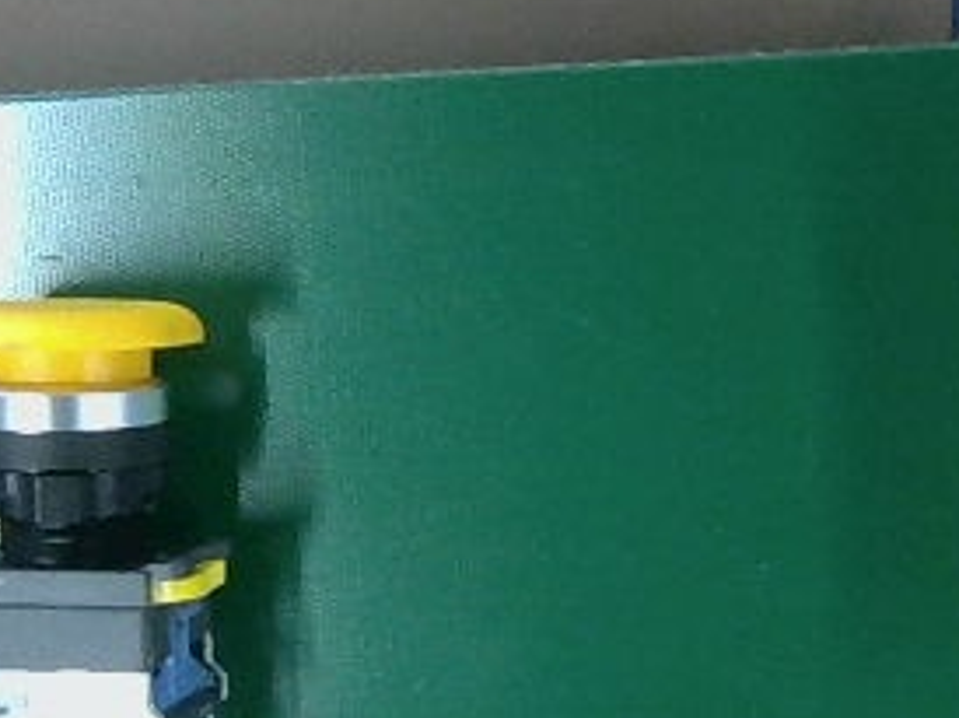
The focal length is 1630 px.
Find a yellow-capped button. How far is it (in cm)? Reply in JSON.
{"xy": [50, 341], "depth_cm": 24.4}
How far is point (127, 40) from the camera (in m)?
0.332
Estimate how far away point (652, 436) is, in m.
0.261
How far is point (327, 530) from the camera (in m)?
0.265
